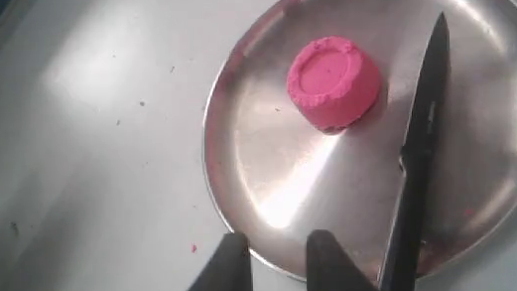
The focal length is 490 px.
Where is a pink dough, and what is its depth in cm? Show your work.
Position in the image: (333, 82)
Edge pixels: (301, 51), (363, 113)
Size in pixels = √((363 - 301)² + (113 - 51)²) = 88 px
Actual size ≈ 6.8 cm
Depth = focal length · actual size / size in pixels = 490 · 6.8 / 88 = 37.9 cm
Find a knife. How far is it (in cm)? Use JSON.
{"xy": [398, 277], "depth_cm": 29.4}
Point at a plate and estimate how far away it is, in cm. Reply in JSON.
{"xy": [285, 180], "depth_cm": 38.0}
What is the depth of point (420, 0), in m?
0.391
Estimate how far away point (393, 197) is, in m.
0.342
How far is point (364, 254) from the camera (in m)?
0.334
